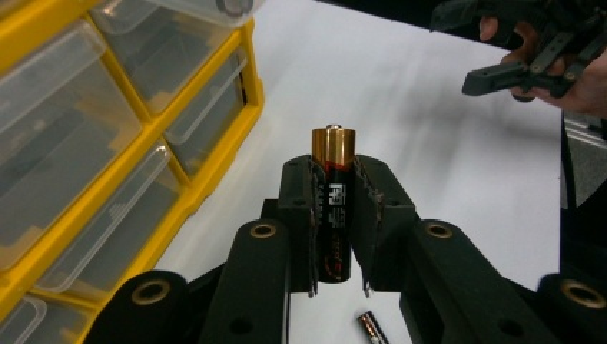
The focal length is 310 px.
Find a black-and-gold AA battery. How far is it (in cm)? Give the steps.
Position in the image: (334, 139)
Opposite edges: (333, 125), (333, 283)
Size in pixels = 283 - 125 = 158 px
Real size: about 4.6 cm
Depth = focal length * real size / size in pixels = 310 * 4.6 / 158 = 9.0 cm
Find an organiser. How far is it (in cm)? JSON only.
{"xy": [70, 125], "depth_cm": 16.9}
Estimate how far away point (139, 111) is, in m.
0.210
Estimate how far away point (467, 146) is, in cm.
36.3
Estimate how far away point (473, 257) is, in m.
0.060
